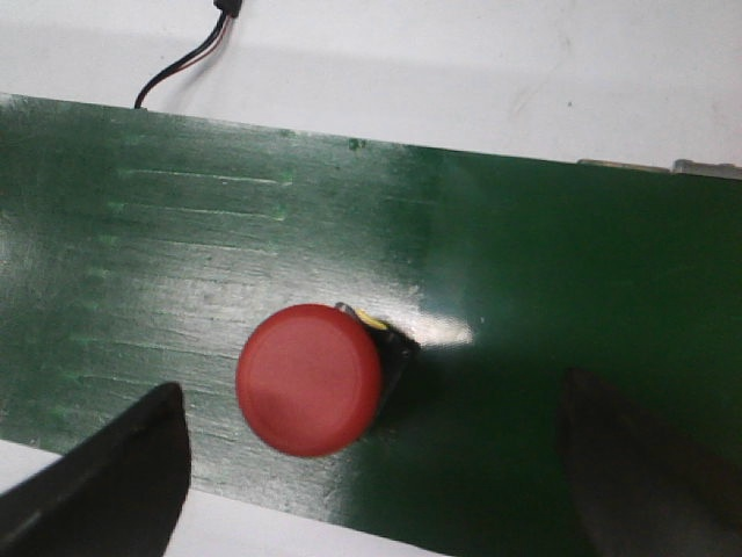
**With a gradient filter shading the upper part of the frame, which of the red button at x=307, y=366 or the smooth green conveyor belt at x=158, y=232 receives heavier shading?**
the smooth green conveyor belt

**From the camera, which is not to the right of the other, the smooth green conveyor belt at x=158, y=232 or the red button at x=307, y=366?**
the smooth green conveyor belt

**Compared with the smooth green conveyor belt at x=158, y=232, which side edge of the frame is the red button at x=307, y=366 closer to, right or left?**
right

